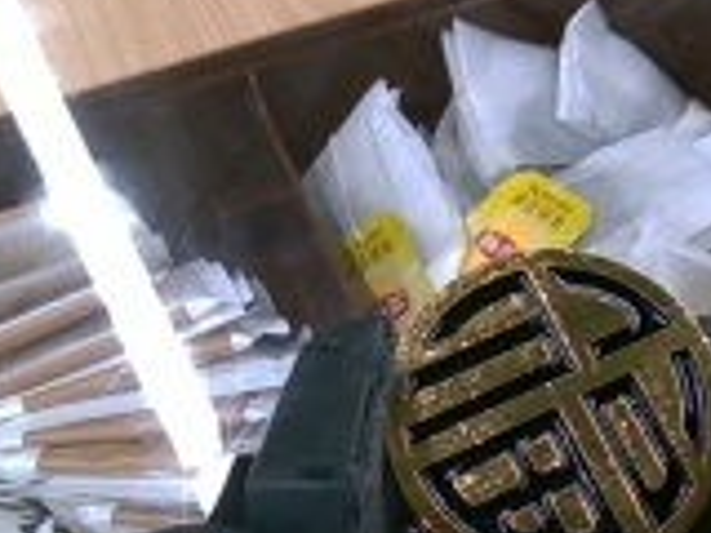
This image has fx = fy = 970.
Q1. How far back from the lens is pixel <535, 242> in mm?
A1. 202

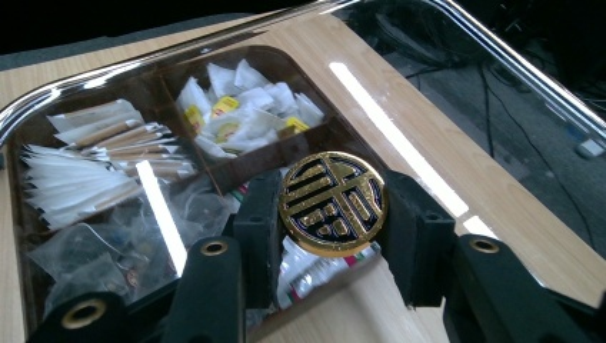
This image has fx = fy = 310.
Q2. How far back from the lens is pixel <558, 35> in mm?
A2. 1511

